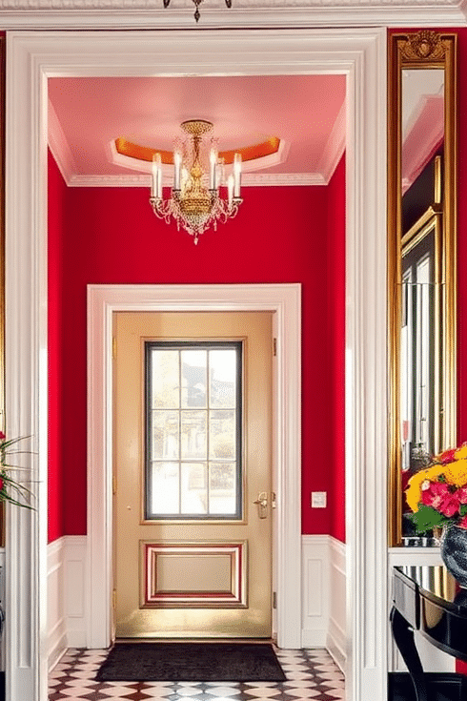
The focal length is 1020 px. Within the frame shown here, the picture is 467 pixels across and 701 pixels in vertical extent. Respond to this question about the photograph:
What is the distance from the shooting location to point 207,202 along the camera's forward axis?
22.7ft

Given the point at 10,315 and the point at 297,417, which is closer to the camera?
the point at 10,315

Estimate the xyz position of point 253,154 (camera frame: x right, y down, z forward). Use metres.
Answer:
(0.14, -1.44, 7.75)

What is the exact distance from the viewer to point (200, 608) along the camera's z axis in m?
7.87

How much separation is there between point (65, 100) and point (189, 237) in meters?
1.71

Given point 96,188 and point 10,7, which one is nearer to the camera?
point 10,7

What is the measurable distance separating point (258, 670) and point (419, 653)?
161 cm

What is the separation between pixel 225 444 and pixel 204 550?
0.85 meters

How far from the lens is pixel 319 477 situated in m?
7.61

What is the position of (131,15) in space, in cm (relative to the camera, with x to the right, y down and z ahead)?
(-55, -177, 562)

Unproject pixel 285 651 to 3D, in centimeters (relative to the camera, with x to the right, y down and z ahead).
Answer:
(38, 221, 736)

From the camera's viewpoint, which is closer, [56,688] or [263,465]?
[56,688]

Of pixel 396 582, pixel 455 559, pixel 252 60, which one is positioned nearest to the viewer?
pixel 455 559

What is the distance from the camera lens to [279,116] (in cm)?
679

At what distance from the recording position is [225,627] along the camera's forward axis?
7.84 m

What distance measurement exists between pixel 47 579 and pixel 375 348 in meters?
2.58

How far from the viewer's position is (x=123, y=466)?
7958 mm

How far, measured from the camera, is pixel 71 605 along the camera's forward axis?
743 cm

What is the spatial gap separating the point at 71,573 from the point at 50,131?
10.3 feet

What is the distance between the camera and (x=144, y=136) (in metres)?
7.33

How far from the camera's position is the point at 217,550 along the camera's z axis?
7.93 metres

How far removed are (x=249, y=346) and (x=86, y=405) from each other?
137 cm

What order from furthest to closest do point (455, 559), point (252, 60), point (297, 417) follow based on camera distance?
point (297, 417)
point (252, 60)
point (455, 559)
